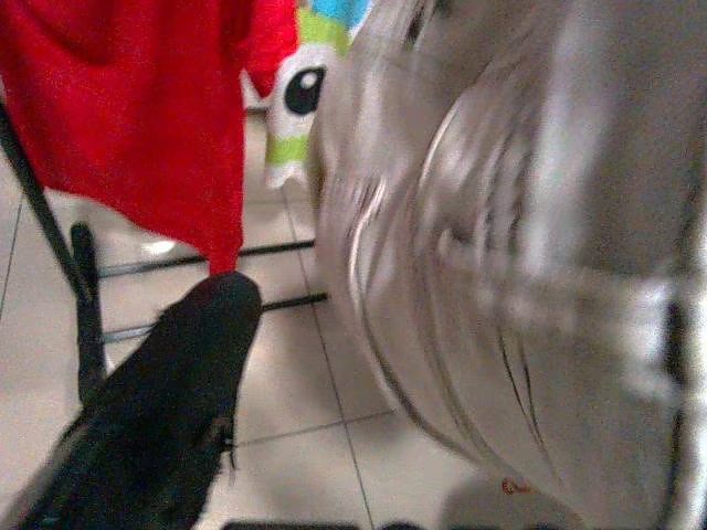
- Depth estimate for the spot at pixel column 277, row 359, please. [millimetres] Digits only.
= 843
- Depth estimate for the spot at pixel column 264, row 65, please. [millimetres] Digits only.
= 415
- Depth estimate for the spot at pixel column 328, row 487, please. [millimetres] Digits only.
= 755
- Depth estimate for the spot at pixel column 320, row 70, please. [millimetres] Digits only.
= 652
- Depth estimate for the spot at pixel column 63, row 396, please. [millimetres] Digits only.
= 712
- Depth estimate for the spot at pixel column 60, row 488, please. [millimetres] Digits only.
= 66
